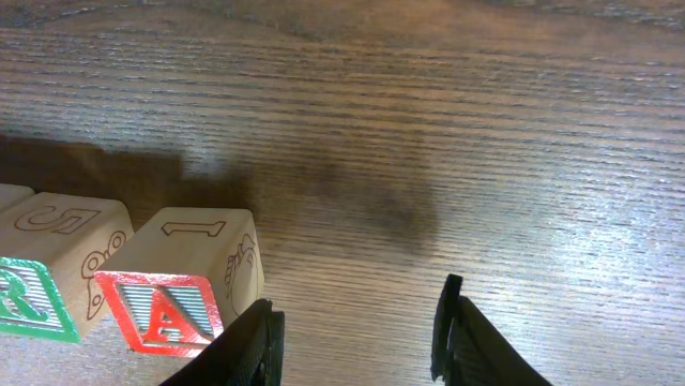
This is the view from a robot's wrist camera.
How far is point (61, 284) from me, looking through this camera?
89 millimeters.
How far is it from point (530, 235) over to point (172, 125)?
105 millimeters.
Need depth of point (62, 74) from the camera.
92 millimeters.
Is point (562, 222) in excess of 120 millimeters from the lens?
Nope.
